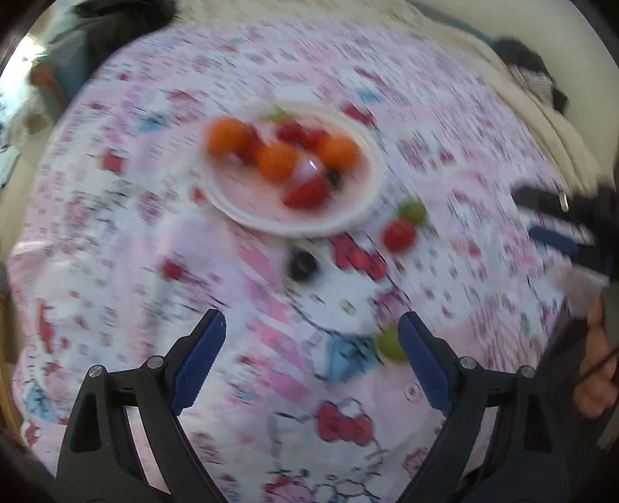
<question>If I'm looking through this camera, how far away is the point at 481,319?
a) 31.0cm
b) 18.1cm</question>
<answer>b)</answer>
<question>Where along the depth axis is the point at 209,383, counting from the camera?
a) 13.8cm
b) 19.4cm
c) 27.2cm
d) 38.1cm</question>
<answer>a)</answer>
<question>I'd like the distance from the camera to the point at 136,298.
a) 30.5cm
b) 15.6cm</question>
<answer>b)</answer>
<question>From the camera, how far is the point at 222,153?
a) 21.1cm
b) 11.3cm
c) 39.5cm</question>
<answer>a)</answer>
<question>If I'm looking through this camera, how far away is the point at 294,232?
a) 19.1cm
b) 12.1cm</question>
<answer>a)</answer>
